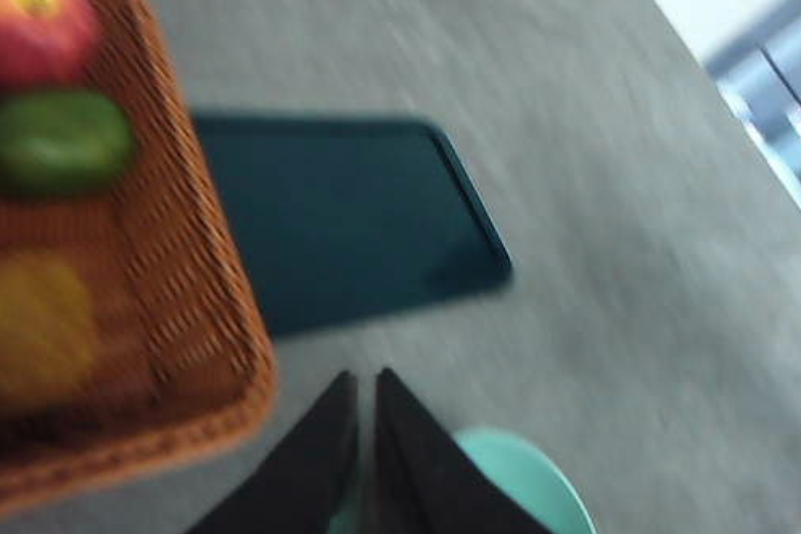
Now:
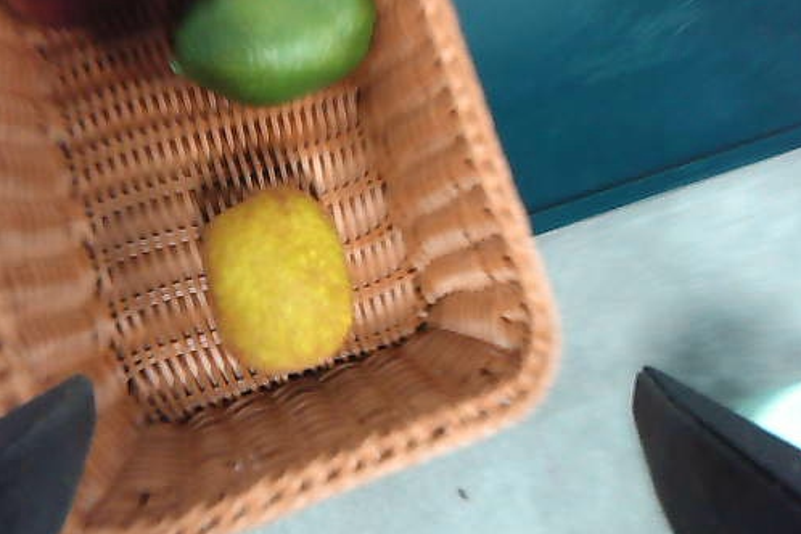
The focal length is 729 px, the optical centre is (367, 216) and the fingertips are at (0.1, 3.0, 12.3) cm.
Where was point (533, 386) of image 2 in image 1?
[254, 416]
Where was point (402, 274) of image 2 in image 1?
[140, 358]
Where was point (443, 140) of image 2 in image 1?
[185, 232]
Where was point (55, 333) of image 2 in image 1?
out of view
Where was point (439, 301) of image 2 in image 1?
[172, 377]
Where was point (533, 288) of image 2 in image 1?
[257, 338]
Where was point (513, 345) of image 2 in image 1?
[237, 383]
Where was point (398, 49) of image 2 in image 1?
[151, 167]
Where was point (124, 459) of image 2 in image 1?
out of view
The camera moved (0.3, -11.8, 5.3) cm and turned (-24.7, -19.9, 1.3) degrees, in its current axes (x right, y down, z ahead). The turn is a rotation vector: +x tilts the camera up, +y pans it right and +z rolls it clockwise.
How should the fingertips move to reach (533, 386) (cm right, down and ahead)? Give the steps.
Same point in image 1: (254, 416)
Lens distortion: small
With the camera's turn undone = (254, 416) rotated by (24.7, 19.9, -1.3) degrees = (515, 92)
Parallax in y = 92 − 386 = -294 px
Pixels from centre = 92 − 216 = -124 px
Depth = (focal length × move down − pixels from centre × move ahead) ÷ parallax = (729 × (-11.8) − (-124) × 5.3) ÷ (-294) = (-8602.2 − (-657.2)) ÷ (-294) = -7945 ÷ (-294) = 27.0 cm
Right of the camera = (x − centre x) × depth ÷ focal length = (533 − 367) × 27.0 ÷ 729 = 6.1 cm
Down from the camera = (y − centre y) × depth ÷ focal length = (386 − 216) × 27.0 ÷ 729 = 6.3 cm
Offset = (right, down, depth) − fingertips = (6.1, 6.3, 27.0) − (0.1, 3.0, 12.3) = (6.0, 3.3, 14.7) cm
Would the fingertips close on that exact spot? no
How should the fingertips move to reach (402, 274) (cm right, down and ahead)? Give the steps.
Same point in image 1: (140, 358)
Lens distortion: small
With the camera's turn undone = (140, 358) rotated by (24.7, 19.9, -1.3) degrees = (403, 38)
Parallax in y = 38 − 274 = -236 px
Pixels from centre = 38 − 216 = -178 px
Depth = (focal length × move down − pixels from centre × move ahead) ÷ parallax = (729 × (-11.8) − (-178) × 5.3) ÷ (-236) = (-8602.2 − (-943.4)) ÷ (-236) = -7658.8 ÷ (-236) = 32.5 cm
Right of the camera = (x − centre x) × depth ÷ focal length = (402 − 367) × 32.5 ÷ 729 = 1.6 cm
Down from the camera = (y − centre y) × depth ÷ focal length = (274 − 216) × 32.5 ÷ 729 = 2.6 cm
Offset = (right, down, depth) − fingertips = (1.6, 2.6, 32.5) − (0.1, 3.0, 12.3) = (1.5, -0.4, 20.2) cm
Would the fingertips close on that exact spot? no
